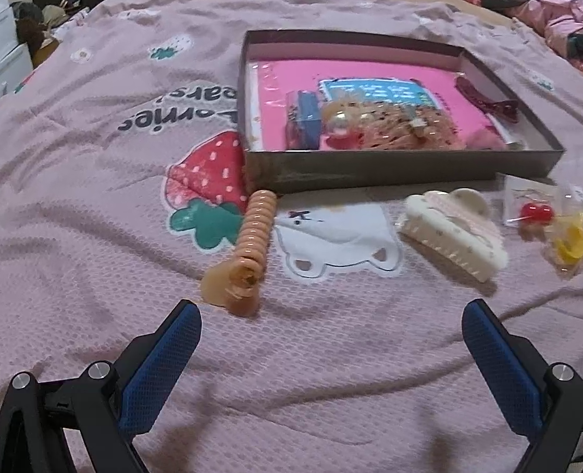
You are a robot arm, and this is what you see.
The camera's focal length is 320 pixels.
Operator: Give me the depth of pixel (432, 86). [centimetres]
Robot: 32.8 centimeters
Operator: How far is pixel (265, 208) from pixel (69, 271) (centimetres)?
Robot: 13.6 centimeters
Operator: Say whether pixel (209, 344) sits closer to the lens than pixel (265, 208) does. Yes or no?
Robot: Yes
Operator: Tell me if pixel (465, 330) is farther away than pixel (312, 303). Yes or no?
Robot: No
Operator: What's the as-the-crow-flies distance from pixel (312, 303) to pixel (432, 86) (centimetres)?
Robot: 30.9 centimeters
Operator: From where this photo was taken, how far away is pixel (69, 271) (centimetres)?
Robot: 16.7 centimeters
